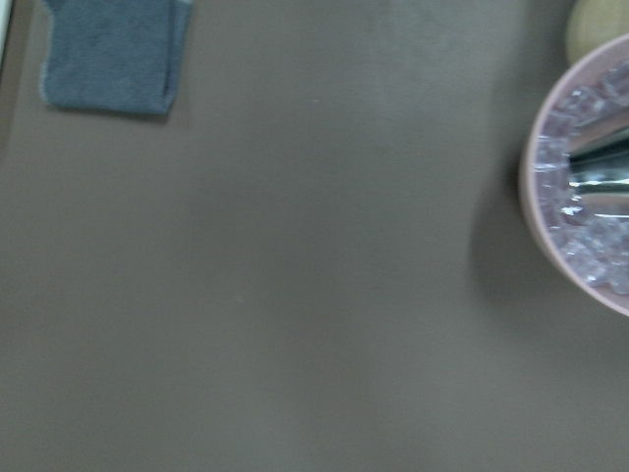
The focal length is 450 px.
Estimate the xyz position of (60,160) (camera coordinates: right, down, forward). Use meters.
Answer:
(-0.243, -0.070, 0.432)

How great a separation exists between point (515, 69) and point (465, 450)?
0.339m

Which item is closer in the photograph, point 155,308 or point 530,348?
point 530,348

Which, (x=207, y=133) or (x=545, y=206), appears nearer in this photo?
(x=545, y=206)

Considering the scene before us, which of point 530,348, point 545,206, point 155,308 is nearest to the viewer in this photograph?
point 545,206

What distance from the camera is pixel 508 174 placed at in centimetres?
40.0

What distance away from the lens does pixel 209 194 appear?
16.56 inches

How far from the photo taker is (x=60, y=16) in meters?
0.424

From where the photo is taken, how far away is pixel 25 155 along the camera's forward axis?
1.426 ft

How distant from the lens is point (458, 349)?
15.75 inches

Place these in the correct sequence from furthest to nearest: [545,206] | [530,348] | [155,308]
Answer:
[155,308]
[530,348]
[545,206]

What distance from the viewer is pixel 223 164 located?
0.420 m

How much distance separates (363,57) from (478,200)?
16.5 centimetres

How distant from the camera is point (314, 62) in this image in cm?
41.6

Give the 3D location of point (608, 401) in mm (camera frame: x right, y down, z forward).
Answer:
(253, 144, 390)

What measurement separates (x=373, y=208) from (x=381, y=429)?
19.6cm

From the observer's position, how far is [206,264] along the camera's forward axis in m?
0.419

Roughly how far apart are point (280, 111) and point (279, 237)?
4.55 inches

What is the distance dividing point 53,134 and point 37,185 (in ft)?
0.168

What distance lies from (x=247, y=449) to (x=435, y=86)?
37.0 centimetres

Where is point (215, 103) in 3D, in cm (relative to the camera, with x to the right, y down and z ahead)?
(-9.3, -12.1, 42.2)

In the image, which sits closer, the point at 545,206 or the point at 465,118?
the point at 545,206

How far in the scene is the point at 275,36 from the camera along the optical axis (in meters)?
0.419
